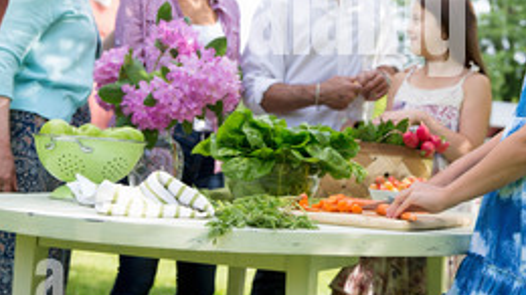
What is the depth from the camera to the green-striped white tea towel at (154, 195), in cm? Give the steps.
Edge pixels: (94, 203), (212, 204)
Physical size across the line of sight ≈ 26.7 cm
Size in the image = √((212 - 94)² + (204 - 203)²) = 118 px
Focal length ≈ 880 px
Depth = focal length × physical size / size in the image = 880 × 26.7 / 118 = 199.1 cm
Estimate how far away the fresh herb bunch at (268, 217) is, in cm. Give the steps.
Edge pixels: (207, 232), (312, 221)
Physical size across the line of sight ≈ 22.4 cm
Size in the image = √((312 - 207)² + (232 - 221)²) = 106 px
Depth = focal length × physical size / size in the image = 880 × 22.4 / 106 = 186.0 cm
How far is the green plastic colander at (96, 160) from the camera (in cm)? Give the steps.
Edge pixels: (35, 149), (141, 158)
Physical size across the line of sight ≈ 27.7 cm
Size in the image = √((141 - 35)² + (158 - 149)²) = 106 px
Depth = focal length × physical size / size in the image = 880 × 27.7 / 106 = 230.0 cm
